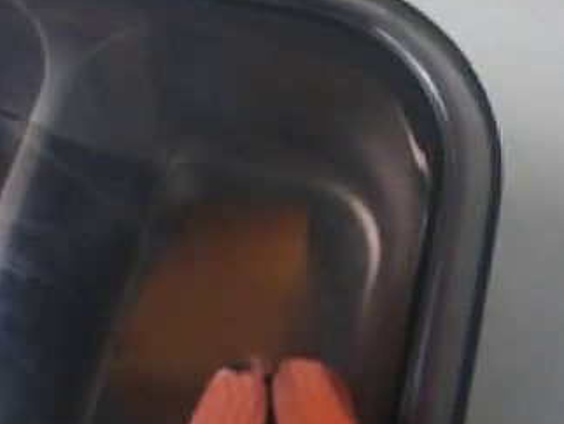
How far apart, point to point, are the spot at (451,295) and the spot at (468,289), in centimeters?
0.3 centimetres

Which lies at the greater depth: the spot at (512,403) or the spot at (242,393)?
1: the spot at (512,403)
2: the spot at (242,393)
1: the spot at (512,403)

distance from camera to the spot at (447,410)?
1: 22.0 centimetres
2: 12.9 centimetres
2: 12.9 centimetres

i need the depth for the spot at (468,289)
1: 4.6 centimetres
2: 13.5 centimetres
3: 7.9 centimetres
4: 23.3 centimetres
2: 13.5 centimetres

does the camera sit more than 30 centimetres from the spot at (451,295)
1: No
2: Yes
1: No

Could you estimate how far the spot at (449,309) is from the camera?
1: 26.2 centimetres
2: 6.9 centimetres
3: 13.4 centimetres
3: 13.4 centimetres

depth from camera for the spot at (519,219)
1: 10.8 centimetres
2: 22.1 centimetres
2: 22.1 centimetres

